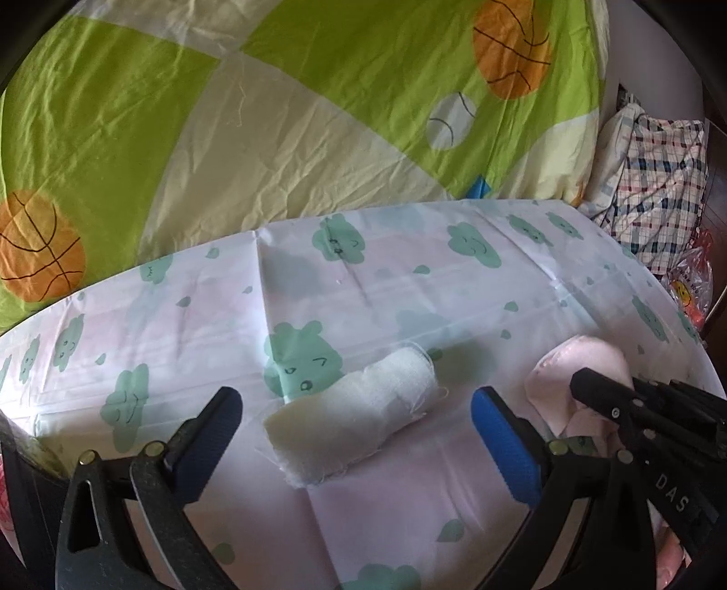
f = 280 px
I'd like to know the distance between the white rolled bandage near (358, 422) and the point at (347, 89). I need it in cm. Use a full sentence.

A string stretched from the white rolled bandage near (358, 422) to the point at (347, 89) would measure 25.4 cm.

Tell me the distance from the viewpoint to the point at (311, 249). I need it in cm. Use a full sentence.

The z-distance from the camera to the point at (311, 249) is 22.8 cm.

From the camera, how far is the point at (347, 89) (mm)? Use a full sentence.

The depth of the point at (347, 89) is 188 mm.

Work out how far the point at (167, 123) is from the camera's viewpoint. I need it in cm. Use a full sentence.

The distance between the lens and the point at (167, 123) is 14.1 cm.

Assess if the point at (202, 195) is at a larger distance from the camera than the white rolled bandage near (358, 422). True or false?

True.

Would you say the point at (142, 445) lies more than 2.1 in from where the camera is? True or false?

True.

